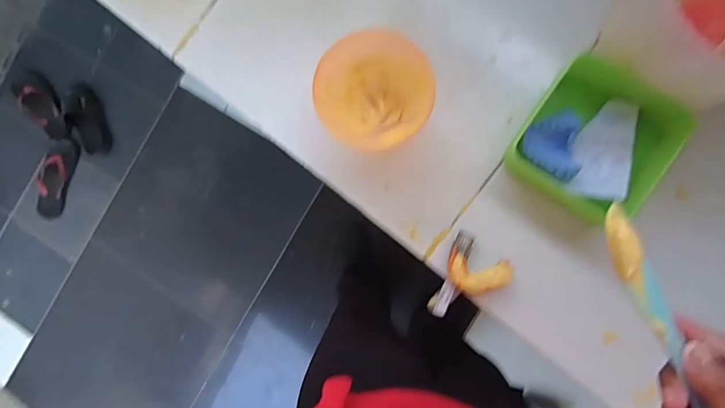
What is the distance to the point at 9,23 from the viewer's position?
148.3cm

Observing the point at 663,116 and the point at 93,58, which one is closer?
the point at 663,116

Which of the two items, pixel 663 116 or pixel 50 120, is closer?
pixel 663 116

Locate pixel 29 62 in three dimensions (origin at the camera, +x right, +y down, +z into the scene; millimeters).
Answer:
(-1103, -468, 1477)

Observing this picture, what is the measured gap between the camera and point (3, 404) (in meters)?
1.542

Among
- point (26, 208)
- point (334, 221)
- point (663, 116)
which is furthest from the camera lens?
point (26, 208)

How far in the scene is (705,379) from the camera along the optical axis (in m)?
0.261

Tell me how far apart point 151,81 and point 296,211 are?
0.624m

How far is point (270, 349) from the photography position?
1.412 m

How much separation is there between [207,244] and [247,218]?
177 mm

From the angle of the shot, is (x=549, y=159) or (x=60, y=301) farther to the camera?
(x=60, y=301)

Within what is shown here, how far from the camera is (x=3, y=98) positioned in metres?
1.514

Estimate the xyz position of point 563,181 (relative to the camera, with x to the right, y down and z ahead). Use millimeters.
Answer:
(205, -23, 455)

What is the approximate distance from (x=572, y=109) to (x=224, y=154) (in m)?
1.223

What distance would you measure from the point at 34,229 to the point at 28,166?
0.210 m

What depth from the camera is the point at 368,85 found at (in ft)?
1.663

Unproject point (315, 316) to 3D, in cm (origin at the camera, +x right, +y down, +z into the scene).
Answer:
(-14.8, 34.9, 139.1)

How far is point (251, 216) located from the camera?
62.85 inches

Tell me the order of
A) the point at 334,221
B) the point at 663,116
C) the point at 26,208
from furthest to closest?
the point at 26,208 > the point at 334,221 > the point at 663,116

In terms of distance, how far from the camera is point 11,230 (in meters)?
1.519

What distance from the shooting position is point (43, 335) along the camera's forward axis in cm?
154.2

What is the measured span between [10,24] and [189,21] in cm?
137.3

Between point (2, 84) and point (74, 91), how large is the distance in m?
0.281
